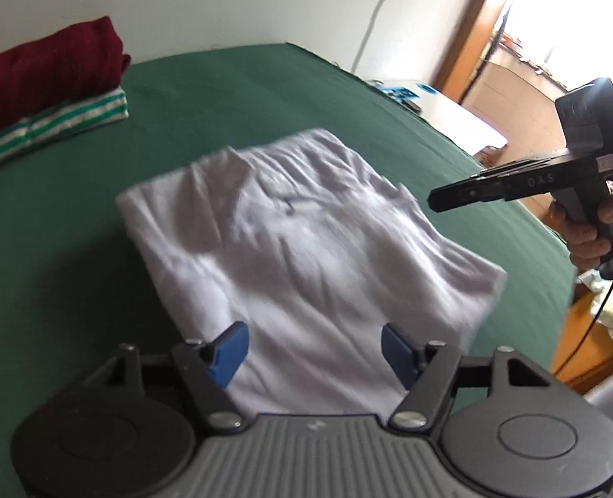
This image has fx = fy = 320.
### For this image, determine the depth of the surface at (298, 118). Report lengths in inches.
15.1

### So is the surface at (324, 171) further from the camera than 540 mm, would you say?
no

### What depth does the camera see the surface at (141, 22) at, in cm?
38.8

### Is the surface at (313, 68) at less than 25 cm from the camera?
no

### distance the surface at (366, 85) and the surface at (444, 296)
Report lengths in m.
0.483

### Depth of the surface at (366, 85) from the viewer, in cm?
53.4

